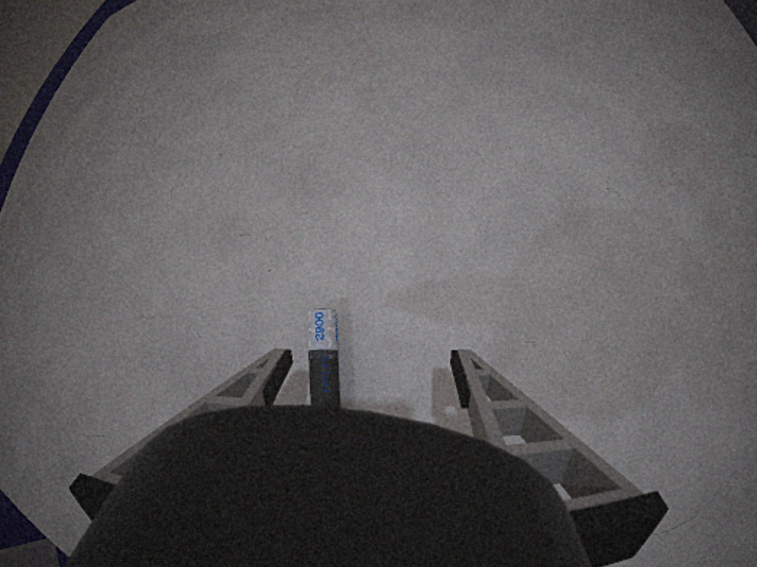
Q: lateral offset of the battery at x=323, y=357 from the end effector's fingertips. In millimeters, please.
25 left
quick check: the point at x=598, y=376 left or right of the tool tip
right
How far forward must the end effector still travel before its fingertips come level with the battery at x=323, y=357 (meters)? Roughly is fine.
0.03
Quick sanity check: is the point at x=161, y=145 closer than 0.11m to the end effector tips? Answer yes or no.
No.
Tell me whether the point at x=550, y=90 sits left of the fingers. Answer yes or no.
No.
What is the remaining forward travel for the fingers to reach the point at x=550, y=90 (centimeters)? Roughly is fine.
12
